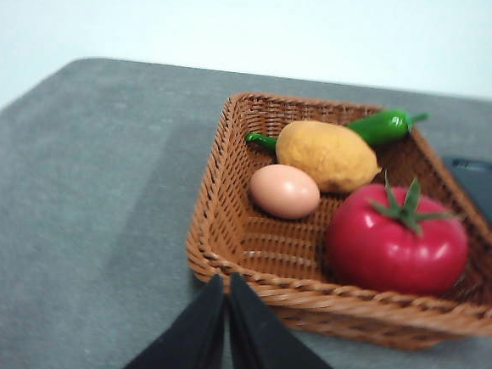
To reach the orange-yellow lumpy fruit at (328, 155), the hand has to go right.
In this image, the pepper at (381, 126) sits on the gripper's right.
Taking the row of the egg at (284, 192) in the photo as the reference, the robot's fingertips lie below it.
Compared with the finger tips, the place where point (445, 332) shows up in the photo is lower.
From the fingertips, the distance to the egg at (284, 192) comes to 7in.
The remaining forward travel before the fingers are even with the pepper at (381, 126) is 11in.
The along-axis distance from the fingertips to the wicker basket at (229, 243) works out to 5in.
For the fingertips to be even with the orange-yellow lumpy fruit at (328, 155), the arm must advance 9in.
